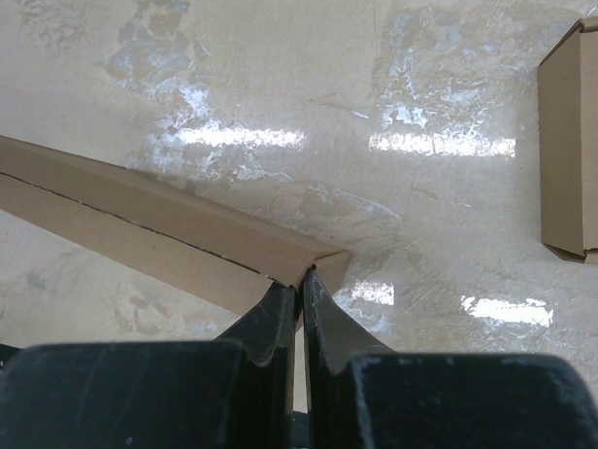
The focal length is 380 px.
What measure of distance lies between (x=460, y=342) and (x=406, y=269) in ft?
0.201

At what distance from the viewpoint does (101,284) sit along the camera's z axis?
0.341 metres

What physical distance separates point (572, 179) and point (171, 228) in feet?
0.639

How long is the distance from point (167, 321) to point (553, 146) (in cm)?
30.5

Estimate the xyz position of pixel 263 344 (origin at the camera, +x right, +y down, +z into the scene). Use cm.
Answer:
(-0.7, 2.5, 7.8)

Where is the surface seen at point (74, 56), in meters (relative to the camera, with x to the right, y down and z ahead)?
(-0.195, -0.145, 0.333)

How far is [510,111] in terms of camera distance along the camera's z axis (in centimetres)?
23.8

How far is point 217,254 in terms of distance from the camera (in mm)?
153

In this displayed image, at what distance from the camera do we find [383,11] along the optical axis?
256mm

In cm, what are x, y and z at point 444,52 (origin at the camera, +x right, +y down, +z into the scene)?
(9.4, -11.1, 24.7)

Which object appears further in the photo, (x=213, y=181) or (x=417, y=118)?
(x=213, y=181)

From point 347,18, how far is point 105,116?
21.4cm

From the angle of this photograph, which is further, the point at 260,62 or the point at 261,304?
the point at 260,62

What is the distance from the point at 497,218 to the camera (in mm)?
244

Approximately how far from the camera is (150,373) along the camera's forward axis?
32mm

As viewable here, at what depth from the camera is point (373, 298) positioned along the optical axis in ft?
0.889

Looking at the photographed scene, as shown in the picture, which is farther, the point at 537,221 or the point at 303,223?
the point at 303,223

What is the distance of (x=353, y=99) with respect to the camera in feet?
0.873

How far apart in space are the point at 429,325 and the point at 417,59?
0.586 feet

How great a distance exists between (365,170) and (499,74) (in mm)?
102

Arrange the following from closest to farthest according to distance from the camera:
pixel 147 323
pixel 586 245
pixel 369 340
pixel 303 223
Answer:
pixel 369 340 → pixel 586 245 → pixel 303 223 → pixel 147 323

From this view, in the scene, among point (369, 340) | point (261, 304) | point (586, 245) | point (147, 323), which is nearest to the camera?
point (369, 340)

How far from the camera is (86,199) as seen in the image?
17.2cm
